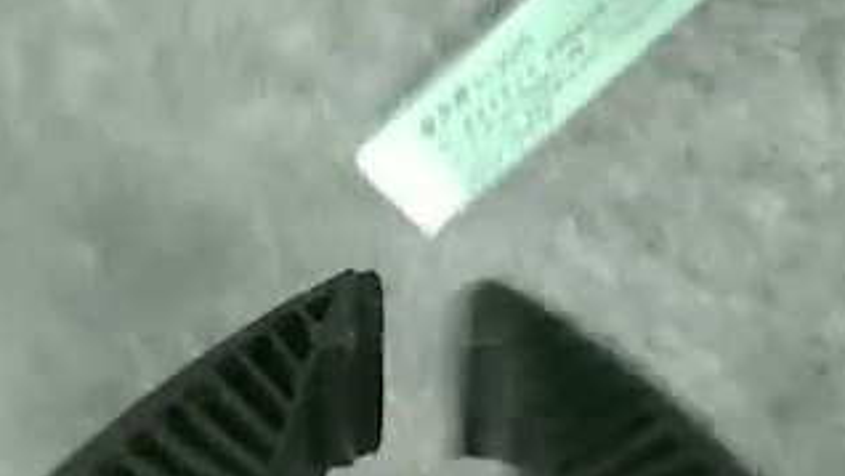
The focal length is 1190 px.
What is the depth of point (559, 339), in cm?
12.2
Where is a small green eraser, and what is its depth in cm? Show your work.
Location: (548, 57)
Endpoints: (509, 11), (589, 103)
Apparent span = sqrt((589 - 509)^2 + (103 - 11)^2) = 122 px
True span: about 1.7 cm
Depth = focal length * true span / apparent span = 1190 * 1.7 / 122 = 16.6 cm
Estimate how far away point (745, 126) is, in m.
0.180
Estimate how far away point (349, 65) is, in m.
0.183
